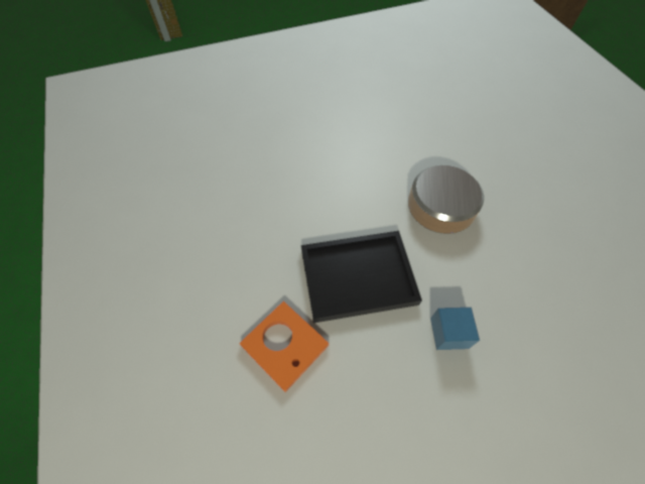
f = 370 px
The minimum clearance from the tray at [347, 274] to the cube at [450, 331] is 1.8 cm.
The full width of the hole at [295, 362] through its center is 0.8 cm.
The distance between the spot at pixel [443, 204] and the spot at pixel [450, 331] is 15.0 cm.
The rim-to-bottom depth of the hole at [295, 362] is 0.9 cm.
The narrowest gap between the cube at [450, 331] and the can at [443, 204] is 10.3 cm.
